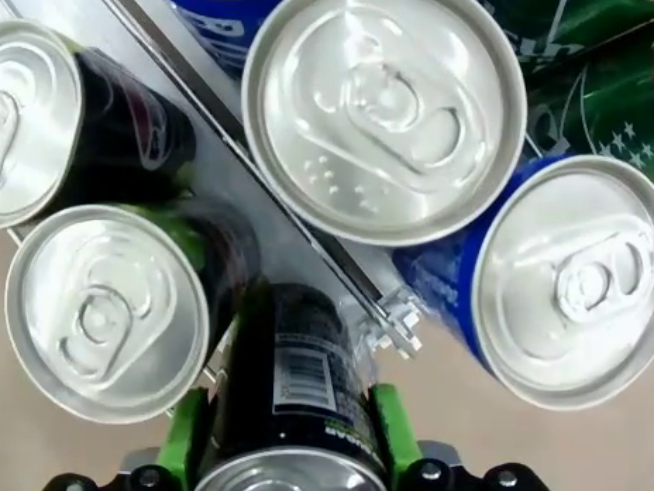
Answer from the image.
<question>Estimate how far from the lens the spot at (131, 109) is. [millimeters] Reply in plain English.</question>
<answer>About 132 mm from the camera.</answer>
<question>Which is nearest the camera out of the spot at (381, 261) and the spot at (109, 343)? Reply in plain English.</question>
<answer>the spot at (109, 343)</answer>
<question>Figure out whether the spot at (587, 288) or the spot at (437, 342) is nearer the camera. Reply in plain English.</question>
<answer>The spot at (587, 288) is in front.</answer>
<question>Which of these is closer to the viewer: the spot at (64, 447) or the spot at (513, 107)? Reply in plain English.</question>
<answer>The spot at (513, 107) is nearer.</answer>
<question>Estimate how far the spot at (437, 342) lies from the spot at (109, 343) in the physical scene. [millimeters] Reply in plain English.</question>
<answer>Around 172 mm, point to point.</answer>
